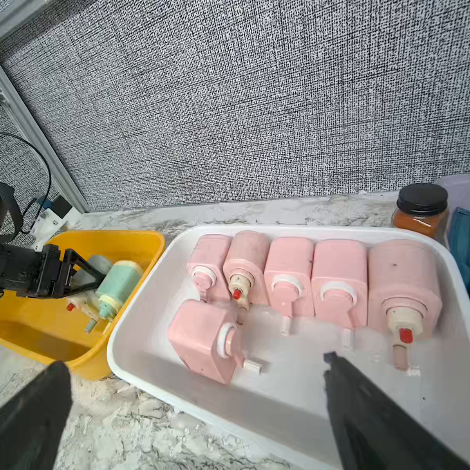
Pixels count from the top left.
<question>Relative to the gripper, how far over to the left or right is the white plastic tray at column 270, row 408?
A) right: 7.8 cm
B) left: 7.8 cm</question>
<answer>A) right: 7.8 cm</answer>
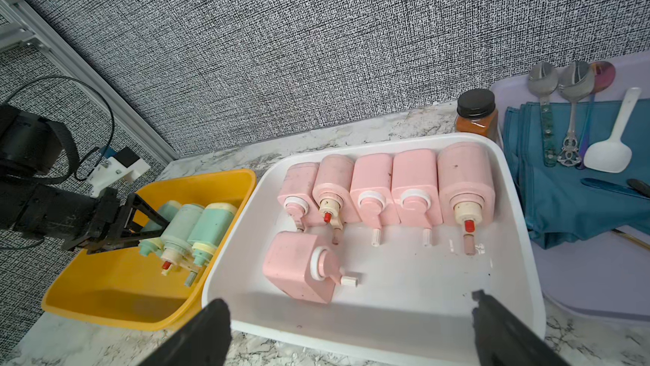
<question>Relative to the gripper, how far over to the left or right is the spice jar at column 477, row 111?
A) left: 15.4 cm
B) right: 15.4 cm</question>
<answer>B) right: 15.4 cm</answer>
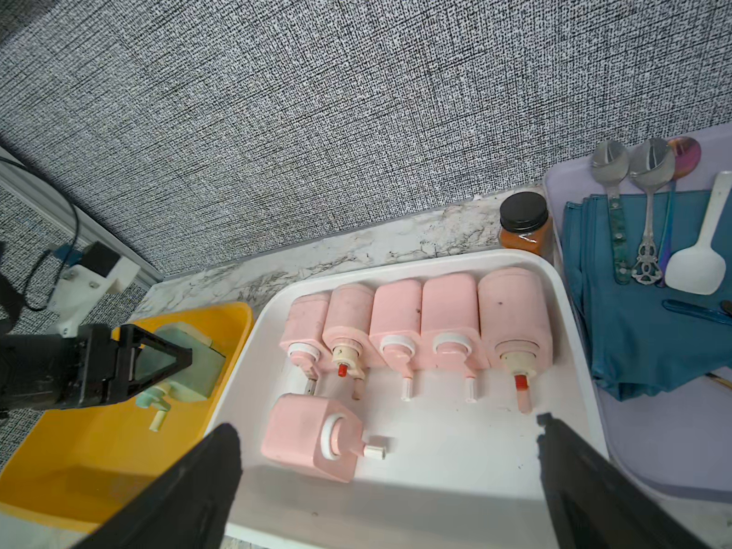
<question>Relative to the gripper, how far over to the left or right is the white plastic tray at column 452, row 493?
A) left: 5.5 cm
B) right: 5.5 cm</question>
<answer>B) right: 5.5 cm</answer>
